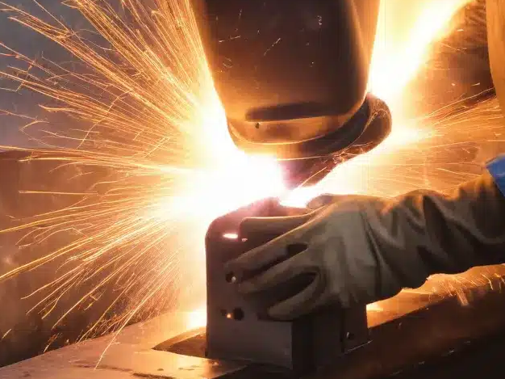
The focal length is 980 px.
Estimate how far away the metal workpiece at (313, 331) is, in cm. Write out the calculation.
Edge pixels: (275, 199), (275, 368)
True size ≈ 24.2 cm
Size in pixels = 368 - 199 = 169 px
Distance = focal length · true size / size in pixels = 980 · 24.2 / 169 = 140.3 cm
